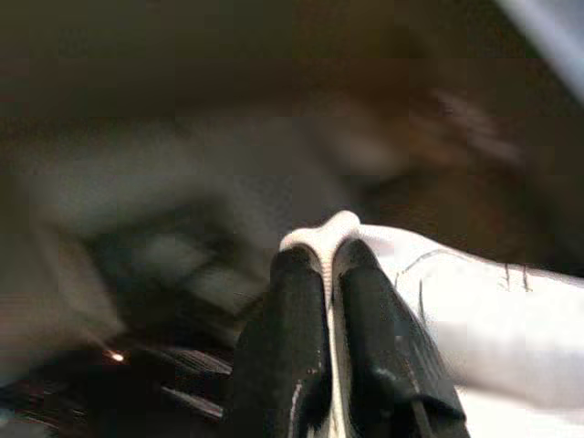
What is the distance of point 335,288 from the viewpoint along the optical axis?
8.0cm

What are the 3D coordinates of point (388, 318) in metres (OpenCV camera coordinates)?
(0.016, 0.017, 0.064)

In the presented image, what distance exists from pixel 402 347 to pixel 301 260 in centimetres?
2.9

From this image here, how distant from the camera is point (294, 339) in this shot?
60 millimetres

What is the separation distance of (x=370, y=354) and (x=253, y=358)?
19 mm

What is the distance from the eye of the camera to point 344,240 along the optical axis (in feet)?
0.312

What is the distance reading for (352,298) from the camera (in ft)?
0.229

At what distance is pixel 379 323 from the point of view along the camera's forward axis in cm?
6.3

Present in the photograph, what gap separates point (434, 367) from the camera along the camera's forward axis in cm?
6.1

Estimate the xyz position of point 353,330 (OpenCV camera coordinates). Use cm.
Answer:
(1.0, 2.0, 6.5)

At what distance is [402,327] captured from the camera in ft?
0.206

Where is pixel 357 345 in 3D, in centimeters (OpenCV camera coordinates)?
(1.0, 2.1, 6.3)

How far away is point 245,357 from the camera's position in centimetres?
6.3

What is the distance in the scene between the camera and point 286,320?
0.063m
